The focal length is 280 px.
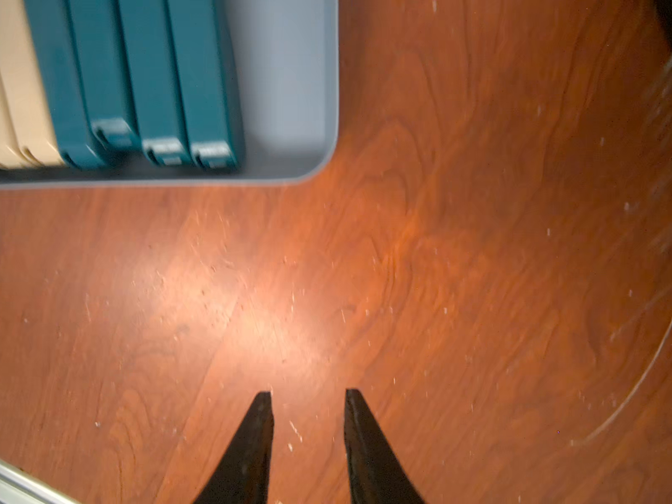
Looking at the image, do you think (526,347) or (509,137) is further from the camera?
(526,347)

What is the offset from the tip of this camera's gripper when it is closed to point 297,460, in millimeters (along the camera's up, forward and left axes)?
(-116, 145, 27)

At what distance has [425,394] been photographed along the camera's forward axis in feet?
0.744

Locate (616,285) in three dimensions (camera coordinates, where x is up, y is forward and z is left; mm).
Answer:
(-21, 208, -190)

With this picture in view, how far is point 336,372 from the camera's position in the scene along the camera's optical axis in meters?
0.225

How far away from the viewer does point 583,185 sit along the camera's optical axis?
19.6cm

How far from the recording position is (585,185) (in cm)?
19.6

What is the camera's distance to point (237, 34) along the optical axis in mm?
181

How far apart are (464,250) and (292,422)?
0.186m

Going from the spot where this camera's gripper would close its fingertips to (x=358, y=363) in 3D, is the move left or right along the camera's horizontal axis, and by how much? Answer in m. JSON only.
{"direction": "right", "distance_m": 0.023}

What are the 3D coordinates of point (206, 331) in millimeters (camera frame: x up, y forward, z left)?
(-60, 221, 106)

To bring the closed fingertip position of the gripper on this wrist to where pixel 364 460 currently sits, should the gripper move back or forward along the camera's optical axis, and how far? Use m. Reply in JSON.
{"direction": "back", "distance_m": 0.022}

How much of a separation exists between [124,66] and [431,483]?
0.355 metres

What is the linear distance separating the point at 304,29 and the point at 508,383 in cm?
27.4

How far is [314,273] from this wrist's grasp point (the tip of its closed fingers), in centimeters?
12.1

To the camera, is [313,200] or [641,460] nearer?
[313,200]

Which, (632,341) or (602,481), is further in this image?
(602,481)

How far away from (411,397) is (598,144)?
0.204 m

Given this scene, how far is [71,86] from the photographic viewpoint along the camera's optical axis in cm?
15.6

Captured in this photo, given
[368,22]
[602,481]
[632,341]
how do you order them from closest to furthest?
[368,22], [632,341], [602,481]

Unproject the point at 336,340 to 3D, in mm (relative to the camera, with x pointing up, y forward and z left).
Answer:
(-64, 220, 1)

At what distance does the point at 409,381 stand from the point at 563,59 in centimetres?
22.3

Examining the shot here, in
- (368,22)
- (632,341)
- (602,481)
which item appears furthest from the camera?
(602,481)

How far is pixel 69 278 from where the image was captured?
0.216m

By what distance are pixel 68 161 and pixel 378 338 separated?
0.241 metres

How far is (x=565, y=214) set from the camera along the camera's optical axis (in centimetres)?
20.0

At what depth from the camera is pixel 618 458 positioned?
232 mm
